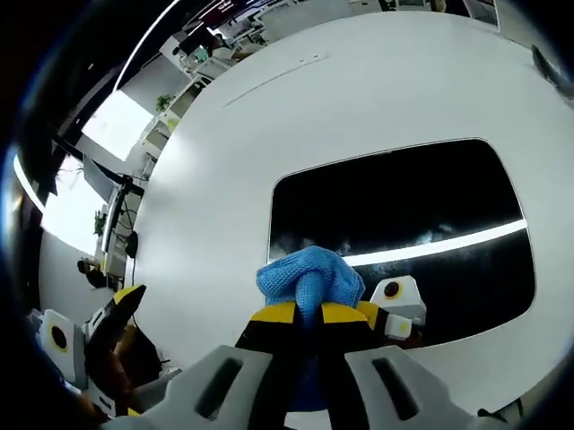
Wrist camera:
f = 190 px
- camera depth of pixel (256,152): 25.2 cm
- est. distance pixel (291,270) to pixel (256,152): 19.8 cm
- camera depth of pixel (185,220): 28.1 cm
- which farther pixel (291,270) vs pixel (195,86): Pixel (195,86)
